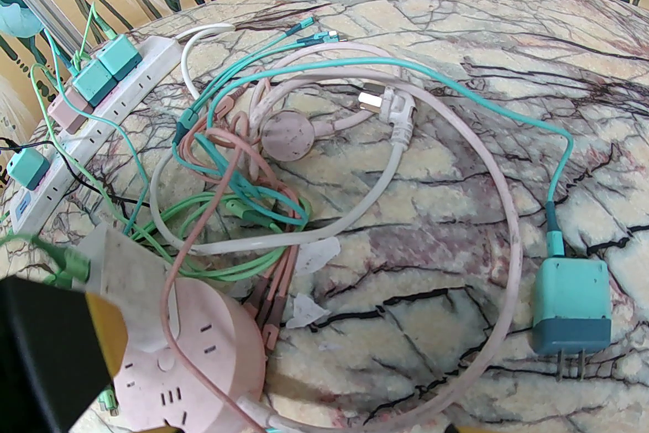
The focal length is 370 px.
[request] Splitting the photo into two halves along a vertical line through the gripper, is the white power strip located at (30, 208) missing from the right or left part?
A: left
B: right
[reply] B
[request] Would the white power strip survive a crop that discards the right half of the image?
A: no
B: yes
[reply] B
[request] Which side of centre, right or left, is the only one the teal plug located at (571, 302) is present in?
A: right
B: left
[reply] A
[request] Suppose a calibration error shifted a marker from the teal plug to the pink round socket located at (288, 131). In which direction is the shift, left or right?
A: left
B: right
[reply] A
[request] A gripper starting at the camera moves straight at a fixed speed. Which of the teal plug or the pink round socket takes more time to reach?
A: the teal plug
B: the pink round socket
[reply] B
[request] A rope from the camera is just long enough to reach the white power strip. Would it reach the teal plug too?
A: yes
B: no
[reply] A
